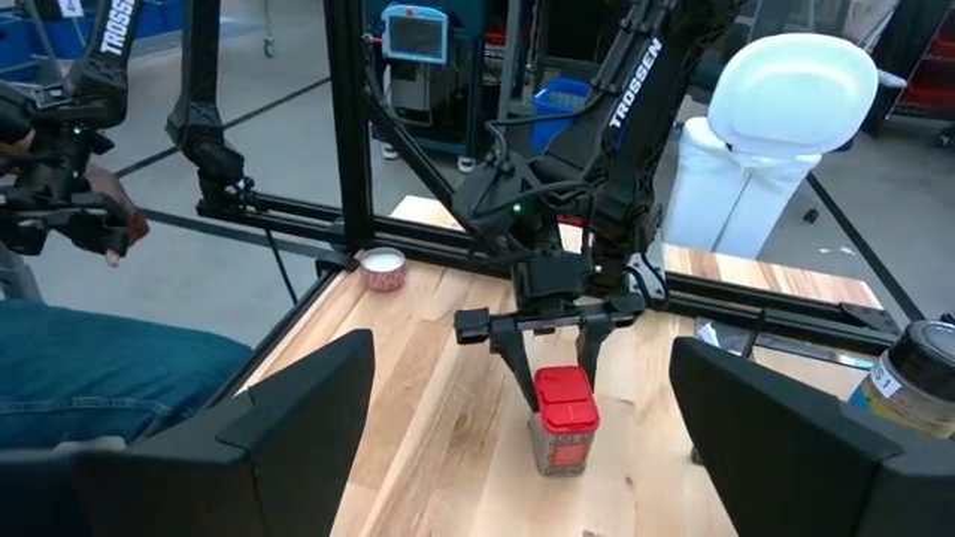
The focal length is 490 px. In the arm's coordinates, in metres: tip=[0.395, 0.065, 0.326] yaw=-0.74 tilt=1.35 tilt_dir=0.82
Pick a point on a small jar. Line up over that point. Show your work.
Small jar: at (906, 388)
Where the gripper would land: below the image
Error right in the image ≈ 0.224 m
Error up in the image ≈ 0.100 m
Image right, in the arm's axes = (cos(yaw), sin(yaw)) = (cos(-0.74), sin(-0.74)) = (0.738, -0.674)
Image up, in the arm's axes = (-sin(yaw), cos(yaw)) = (0.674, 0.738)
Move = error right × image right + error up × image up = 0.224 × (0.738, -0.674) + 0.100 × (0.674, 0.738) = (0.233, -0.077) m
Target = tip + move = (0.395, 0.065) + (0.233, -0.077) = (0.628, -0.012) m
Length of the move = √(0.233² + (-0.077)²) = 0.245 m
Lined up already (within 0.02 m)? 0.245 ≥ 0.02, so no
